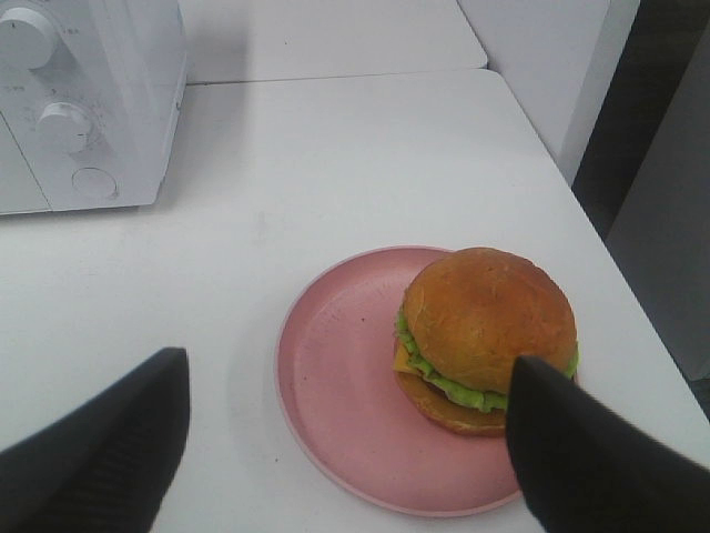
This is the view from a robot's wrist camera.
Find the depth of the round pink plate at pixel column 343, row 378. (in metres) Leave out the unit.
0.398
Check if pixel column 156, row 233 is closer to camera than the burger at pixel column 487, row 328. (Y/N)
N
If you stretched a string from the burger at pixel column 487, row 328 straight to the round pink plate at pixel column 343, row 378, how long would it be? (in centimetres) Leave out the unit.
12.4
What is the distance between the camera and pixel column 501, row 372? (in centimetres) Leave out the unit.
32.4
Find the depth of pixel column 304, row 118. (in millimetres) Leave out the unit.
631
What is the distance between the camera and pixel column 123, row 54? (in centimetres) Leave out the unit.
44.1
